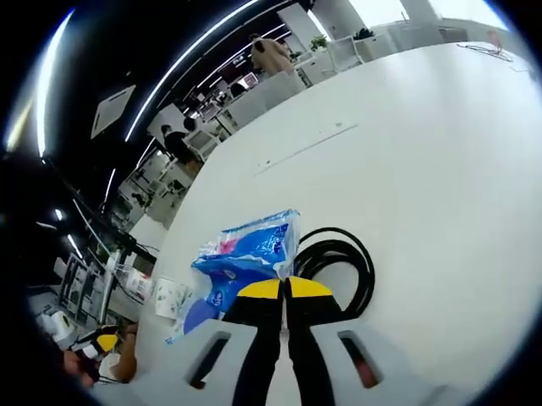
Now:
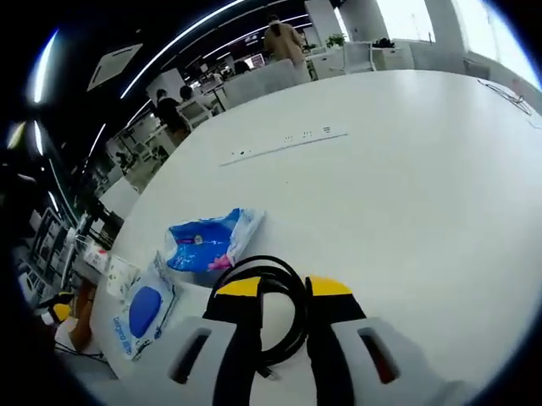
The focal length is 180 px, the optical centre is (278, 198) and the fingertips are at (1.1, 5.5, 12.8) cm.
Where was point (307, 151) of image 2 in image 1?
[325, 147]
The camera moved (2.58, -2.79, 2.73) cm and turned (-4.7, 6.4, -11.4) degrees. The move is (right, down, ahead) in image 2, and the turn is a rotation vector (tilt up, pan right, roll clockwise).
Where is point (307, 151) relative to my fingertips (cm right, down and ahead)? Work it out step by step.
In image 1: (325, 147)
Lens distortion: too large to triangulate
Depth by eye ≈ 31.4 cm
Right of the camera ≈ 5.4 cm
Down from the camera ≈ -8.5 cm
From the fingertips = (right, down, depth) − fingertips = (5.4, -8.5, 31.4) − (1.1, 5.5, 12.8) = (4.3, -14.0, 18.6) cm
Is that point where the fingertips would close? no
